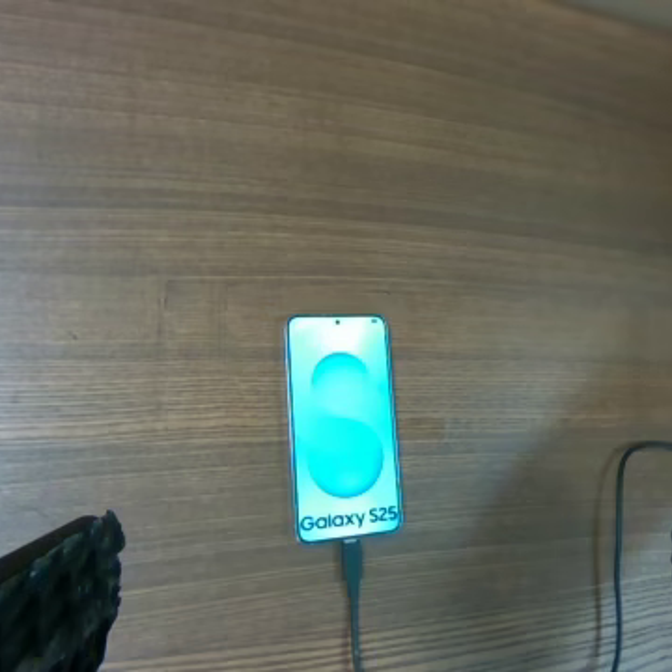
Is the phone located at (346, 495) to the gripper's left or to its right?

left

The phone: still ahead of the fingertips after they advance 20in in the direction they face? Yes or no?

no

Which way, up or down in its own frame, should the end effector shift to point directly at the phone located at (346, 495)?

down

